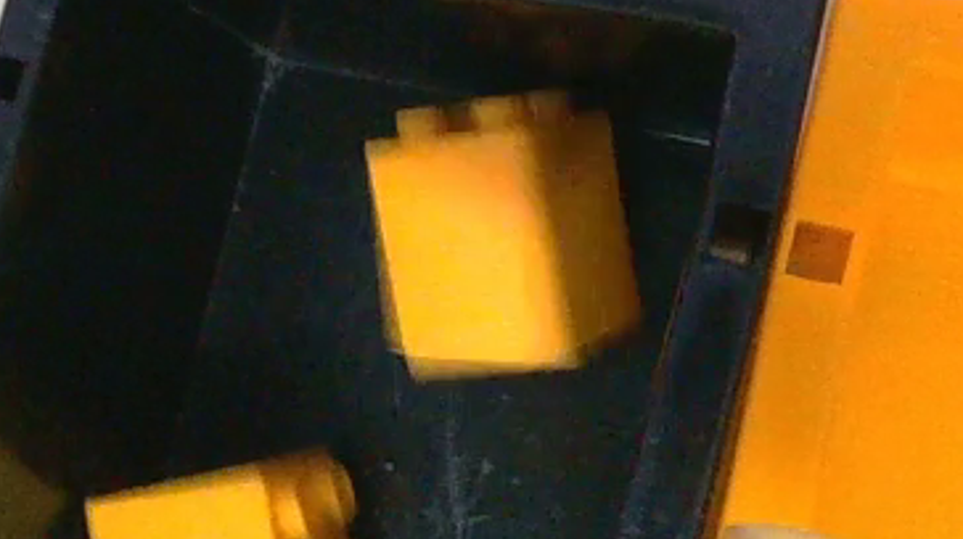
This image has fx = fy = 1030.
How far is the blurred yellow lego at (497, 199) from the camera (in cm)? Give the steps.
Real size ~ 4.8 cm
Opposite edges: (485, 98), (519, 370)
Apparent size = sqrt((519 - 485)**2 + (370 - 98)**2) = 274 px
Depth = focal length * real size / apparent size = 1030 * 4.8 / 274 = 18.0 cm
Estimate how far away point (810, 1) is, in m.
0.130
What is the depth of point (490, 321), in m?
0.172
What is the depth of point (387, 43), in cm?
19.1
